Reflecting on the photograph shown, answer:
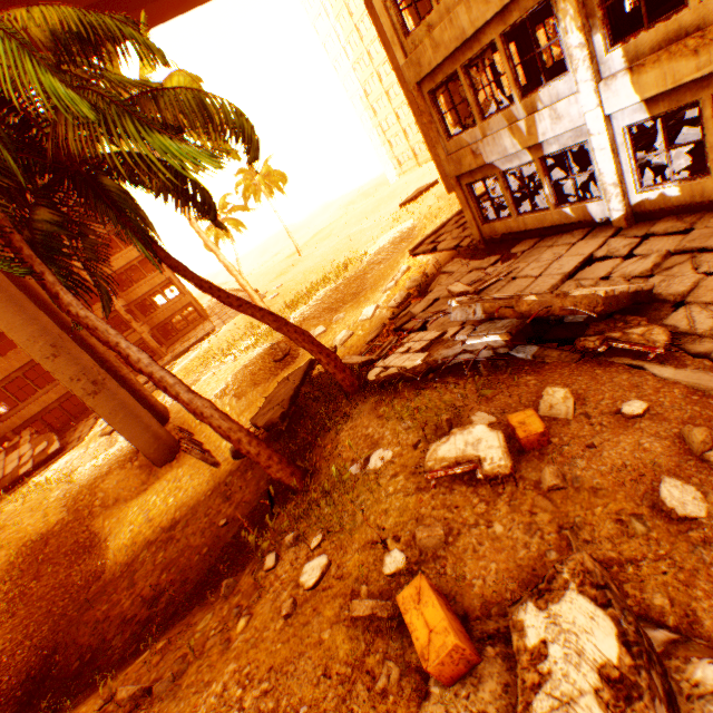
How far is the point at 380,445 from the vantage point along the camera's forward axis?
6367 millimetres

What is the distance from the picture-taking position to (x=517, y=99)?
30.1 ft

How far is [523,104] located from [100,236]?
38.3ft

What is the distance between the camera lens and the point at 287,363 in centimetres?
1795

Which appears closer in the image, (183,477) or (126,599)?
(126,599)

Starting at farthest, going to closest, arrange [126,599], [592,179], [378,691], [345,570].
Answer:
1. [592,179]
2. [126,599]
3. [345,570]
4. [378,691]

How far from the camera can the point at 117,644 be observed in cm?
810

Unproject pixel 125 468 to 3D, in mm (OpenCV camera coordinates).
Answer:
(-11044, 5349, 17031)

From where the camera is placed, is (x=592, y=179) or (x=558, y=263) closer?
(x=558, y=263)

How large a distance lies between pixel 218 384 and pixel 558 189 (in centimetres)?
1741

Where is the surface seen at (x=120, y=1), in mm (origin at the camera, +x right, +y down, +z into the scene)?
(-11587, -17449, 17531)

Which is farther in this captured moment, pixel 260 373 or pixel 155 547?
pixel 260 373

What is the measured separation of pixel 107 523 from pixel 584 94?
2095cm

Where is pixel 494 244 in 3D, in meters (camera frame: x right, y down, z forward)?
(5.06, -4.11, 13.10)

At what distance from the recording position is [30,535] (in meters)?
14.2

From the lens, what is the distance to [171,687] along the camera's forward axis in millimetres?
4477

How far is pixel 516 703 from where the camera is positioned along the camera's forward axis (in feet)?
8.51

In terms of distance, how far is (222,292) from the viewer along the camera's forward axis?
29.7 ft

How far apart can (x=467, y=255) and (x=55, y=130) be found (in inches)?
480

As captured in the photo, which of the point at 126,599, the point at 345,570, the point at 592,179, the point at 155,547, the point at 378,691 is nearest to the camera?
the point at 378,691

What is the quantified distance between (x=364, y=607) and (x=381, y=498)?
1595 millimetres

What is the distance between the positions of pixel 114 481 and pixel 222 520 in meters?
10.4

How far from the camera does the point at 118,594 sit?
10.1 m
